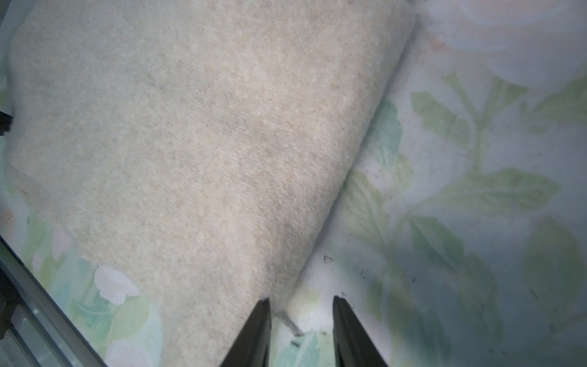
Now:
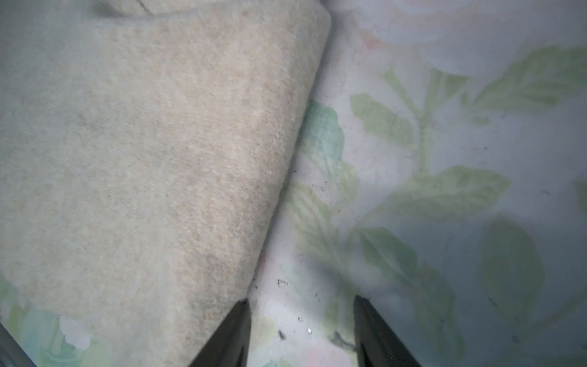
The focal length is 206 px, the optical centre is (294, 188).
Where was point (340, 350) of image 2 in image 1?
[381, 326]
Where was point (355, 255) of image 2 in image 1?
[403, 239]
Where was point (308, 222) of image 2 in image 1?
[359, 205]
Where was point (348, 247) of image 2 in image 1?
[397, 232]
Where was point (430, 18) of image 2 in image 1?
[497, 30]
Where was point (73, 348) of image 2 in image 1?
[107, 302]
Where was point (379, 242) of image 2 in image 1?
[428, 230]
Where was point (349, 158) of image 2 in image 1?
[405, 150]
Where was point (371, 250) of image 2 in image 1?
[420, 236]
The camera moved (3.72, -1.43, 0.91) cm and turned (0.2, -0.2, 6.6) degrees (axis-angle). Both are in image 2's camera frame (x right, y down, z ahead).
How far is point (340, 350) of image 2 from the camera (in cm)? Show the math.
In image 1: (381, 326)
Lens distortion: small, but non-square pixels can throw off triangulation
Estimated depth ≈ 12.0 cm
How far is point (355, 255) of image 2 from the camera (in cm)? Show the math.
In image 1: (403, 239)
Lens distortion: small
With the camera's turn undone = (403, 239) rotated by (-0.2, 0.2, -6.6) degrees = (409, 227)
Parallax in x = 409 − 355 = 54 px
Pixels from centre = 409 − 294 = 115 px
Depth = (focal length × move right − pixels from centre × move ahead) / parallax = (206 × 3.72 − 115 × 0.91) / 54 = (766.32 − 104.65) / 54 = 661.67 / 54 = 12.3 cm
